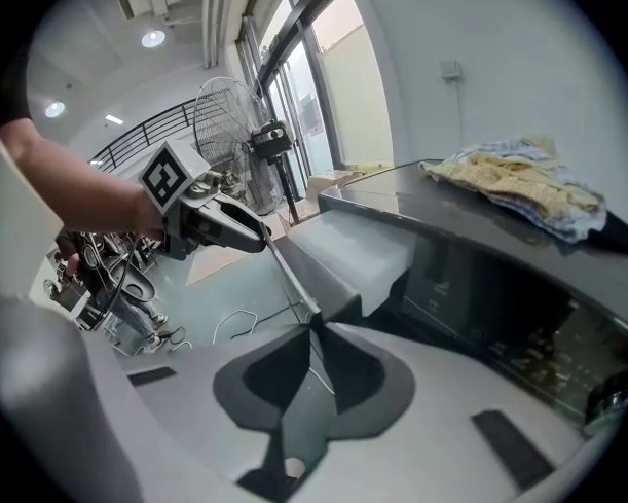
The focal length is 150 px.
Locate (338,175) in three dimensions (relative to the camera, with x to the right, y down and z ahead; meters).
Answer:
(0.219, -0.679, 1.286)

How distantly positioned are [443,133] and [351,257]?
0.84 m

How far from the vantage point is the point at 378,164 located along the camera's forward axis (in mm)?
1260

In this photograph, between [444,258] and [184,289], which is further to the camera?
[184,289]

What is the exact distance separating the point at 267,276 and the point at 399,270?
1.43 meters

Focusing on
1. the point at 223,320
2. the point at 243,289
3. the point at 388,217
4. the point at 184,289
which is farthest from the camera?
the point at 184,289

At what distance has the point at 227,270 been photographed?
171.4 centimetres

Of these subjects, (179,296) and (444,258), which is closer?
(444,258)

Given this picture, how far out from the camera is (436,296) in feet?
0.41

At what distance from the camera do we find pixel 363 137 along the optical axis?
48.15 inches

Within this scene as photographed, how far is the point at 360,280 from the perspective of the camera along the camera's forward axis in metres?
0.14

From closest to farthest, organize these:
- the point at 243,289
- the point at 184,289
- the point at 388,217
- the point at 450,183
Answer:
the point at 388,217 → the point at 450,183 → the point at 243,289 → the point at 184,289

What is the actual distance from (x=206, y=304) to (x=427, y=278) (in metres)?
1.71

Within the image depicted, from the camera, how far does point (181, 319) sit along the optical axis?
3.880 feet

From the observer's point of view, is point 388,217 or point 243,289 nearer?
point 388,217

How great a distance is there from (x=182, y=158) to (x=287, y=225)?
1.25 m

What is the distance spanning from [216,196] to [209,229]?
2.79 inches

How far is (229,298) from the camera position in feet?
4.28

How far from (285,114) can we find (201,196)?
2.74 metres

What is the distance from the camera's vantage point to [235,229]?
19.1cm

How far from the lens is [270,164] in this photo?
0.76 meters

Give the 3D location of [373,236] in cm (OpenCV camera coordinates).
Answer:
(7.0, -1.8, 17.4)

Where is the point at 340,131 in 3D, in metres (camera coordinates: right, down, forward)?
(0.284, -1.291, 1.397)
